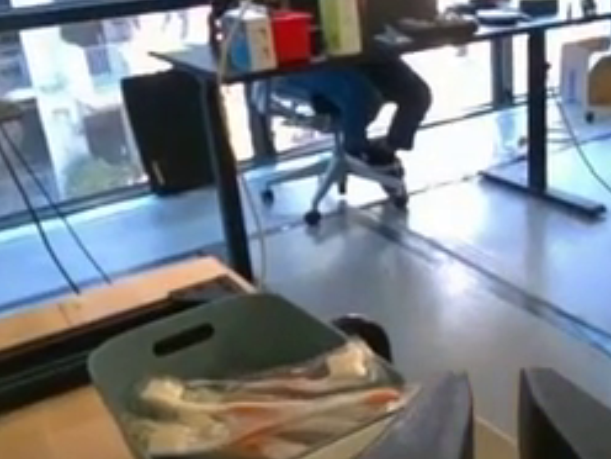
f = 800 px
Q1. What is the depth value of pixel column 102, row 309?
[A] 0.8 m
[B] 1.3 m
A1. [A]

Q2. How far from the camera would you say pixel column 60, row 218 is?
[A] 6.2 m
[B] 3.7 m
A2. [B]

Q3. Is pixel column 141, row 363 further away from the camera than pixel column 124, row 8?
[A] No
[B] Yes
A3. [A]

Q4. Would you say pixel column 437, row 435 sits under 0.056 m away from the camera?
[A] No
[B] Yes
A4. [A]

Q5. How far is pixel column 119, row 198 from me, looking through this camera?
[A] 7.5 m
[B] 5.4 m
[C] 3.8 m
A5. [C]

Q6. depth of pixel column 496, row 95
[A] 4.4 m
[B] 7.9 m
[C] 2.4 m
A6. [A]

